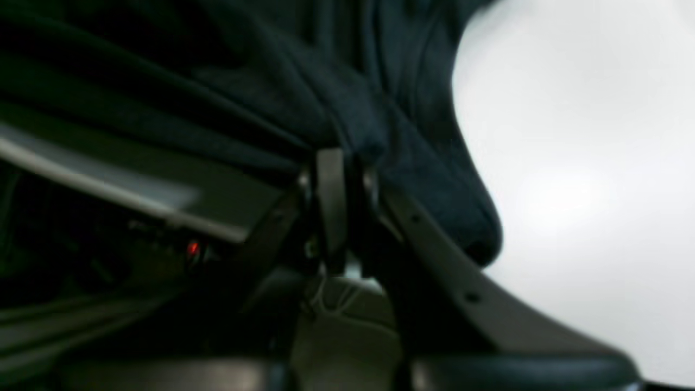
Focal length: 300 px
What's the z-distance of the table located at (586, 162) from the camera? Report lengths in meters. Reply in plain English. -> The table located at (586, 162) lies at roughly 0.165 meters from the camera.
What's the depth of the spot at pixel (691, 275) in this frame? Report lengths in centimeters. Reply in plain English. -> The z-distance from the camera to the spot at pixel (691, 275) is 15.8 centimeters.
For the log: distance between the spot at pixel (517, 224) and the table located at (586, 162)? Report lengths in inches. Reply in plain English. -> The segment joining the spot at pixel (517, 224) and the table located at (586, 162) has a length of 2.2 inches.
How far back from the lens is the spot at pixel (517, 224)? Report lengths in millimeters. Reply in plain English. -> The camera sees the spot at pixel (517, 224) at a depth of 157 millimeters.
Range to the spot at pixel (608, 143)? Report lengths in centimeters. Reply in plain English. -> In camera coordinates, the spot at pixel (608, 143) has a depth of 16.8 centimeters.
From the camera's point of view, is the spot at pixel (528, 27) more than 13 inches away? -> no
